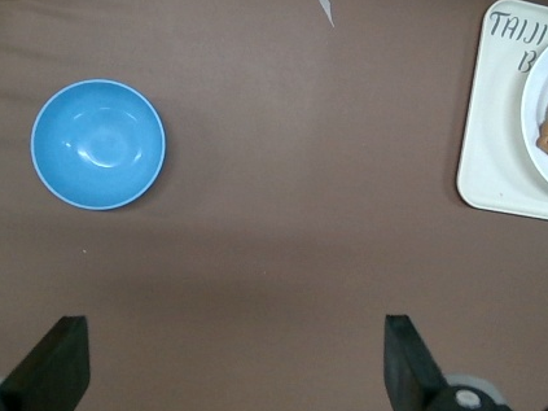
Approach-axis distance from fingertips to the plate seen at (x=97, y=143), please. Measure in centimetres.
About 39.5 centimetres.
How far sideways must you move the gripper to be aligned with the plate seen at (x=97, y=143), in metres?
0.182 metres left.
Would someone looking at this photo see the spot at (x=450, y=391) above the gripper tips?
No.
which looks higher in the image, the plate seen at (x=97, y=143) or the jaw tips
The plate seen at (x=97, y=143).
